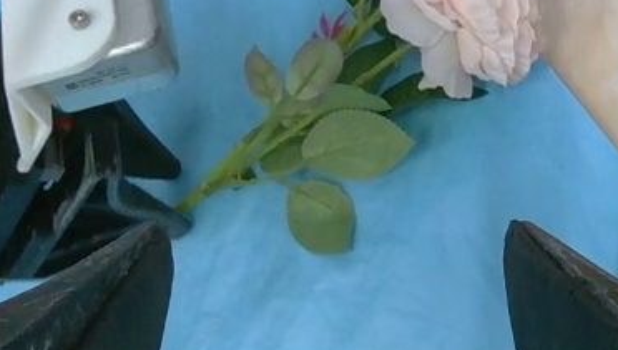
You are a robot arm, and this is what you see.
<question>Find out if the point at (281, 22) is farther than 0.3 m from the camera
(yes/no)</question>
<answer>Yes.</answer>
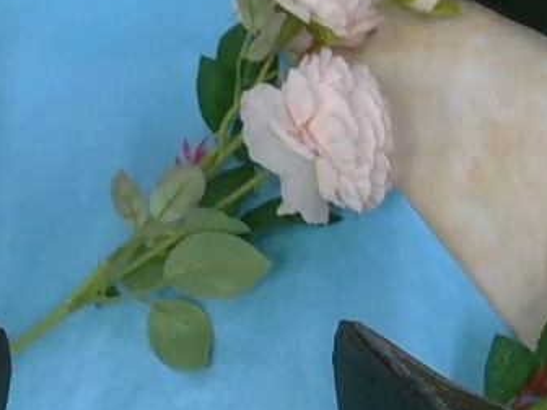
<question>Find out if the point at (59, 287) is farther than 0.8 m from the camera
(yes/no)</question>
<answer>No.</answer>
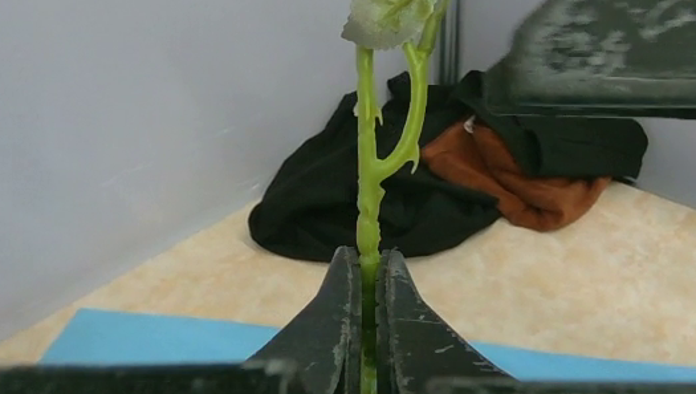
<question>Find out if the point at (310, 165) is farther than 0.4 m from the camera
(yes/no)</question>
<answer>Yes.</answer>
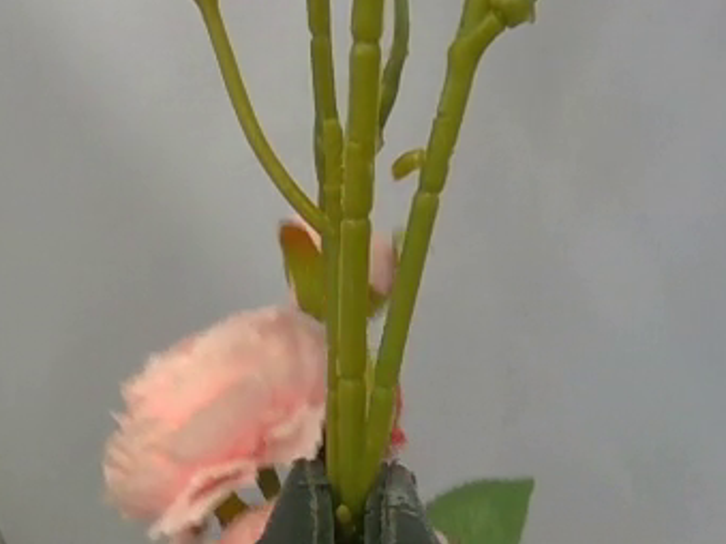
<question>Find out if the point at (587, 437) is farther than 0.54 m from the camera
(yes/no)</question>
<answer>No.</answer>
